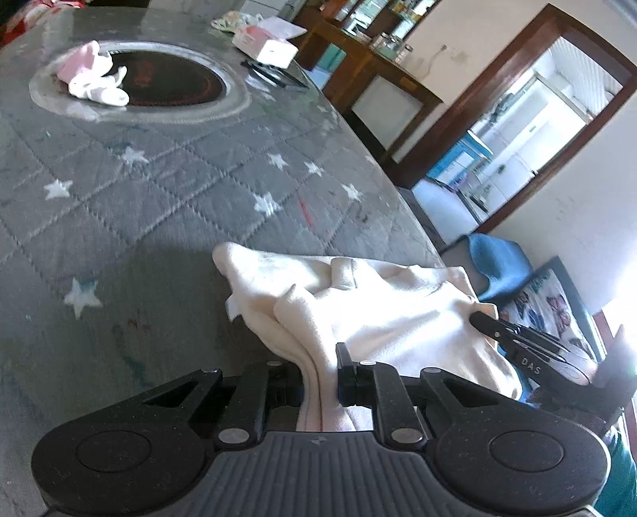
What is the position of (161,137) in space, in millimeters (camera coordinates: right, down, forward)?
(-141, -126, 213)

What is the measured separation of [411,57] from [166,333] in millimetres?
2591

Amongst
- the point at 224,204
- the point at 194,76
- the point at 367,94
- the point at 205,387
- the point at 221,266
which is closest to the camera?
the point at 205,387

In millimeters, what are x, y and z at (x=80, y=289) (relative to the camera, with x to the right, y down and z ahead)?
(-128, 5, 119)

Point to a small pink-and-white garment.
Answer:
(95, 79)

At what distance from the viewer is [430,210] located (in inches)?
92.28

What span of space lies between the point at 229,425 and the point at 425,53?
257.9 cm

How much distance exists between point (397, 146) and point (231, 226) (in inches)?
86.10

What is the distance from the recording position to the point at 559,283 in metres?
1.115

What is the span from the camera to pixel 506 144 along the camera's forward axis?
9.441ft

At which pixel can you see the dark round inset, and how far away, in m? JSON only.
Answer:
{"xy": [172, 82], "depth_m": 0.278}

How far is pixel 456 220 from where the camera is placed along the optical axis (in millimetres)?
2646

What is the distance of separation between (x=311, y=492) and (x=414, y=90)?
2.087m

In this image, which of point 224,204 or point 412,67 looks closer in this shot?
point 224,204

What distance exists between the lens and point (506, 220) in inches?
58.02

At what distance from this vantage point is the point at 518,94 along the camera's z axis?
238.1cm

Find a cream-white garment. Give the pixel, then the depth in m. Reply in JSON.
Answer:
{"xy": [382, 313], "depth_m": 0.205}

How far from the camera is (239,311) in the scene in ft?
0.517

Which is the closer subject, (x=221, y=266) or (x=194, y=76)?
(x=221, y=266)

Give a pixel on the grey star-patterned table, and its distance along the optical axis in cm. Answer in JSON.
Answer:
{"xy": [166, 190], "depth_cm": 18.6}

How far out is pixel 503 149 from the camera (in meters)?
2.935
